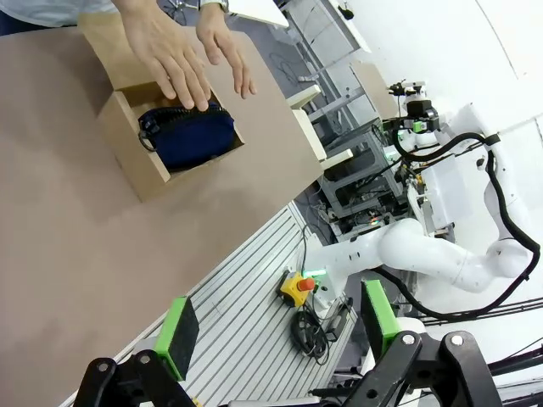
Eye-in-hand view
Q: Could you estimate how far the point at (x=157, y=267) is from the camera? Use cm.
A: 49.7
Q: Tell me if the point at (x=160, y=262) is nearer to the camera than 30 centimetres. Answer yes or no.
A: no
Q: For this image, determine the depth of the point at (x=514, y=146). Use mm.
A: 3041
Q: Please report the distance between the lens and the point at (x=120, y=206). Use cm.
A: 47.9
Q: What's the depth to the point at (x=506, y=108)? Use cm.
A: 297.9
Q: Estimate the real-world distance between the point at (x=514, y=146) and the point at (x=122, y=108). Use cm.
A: 430.7
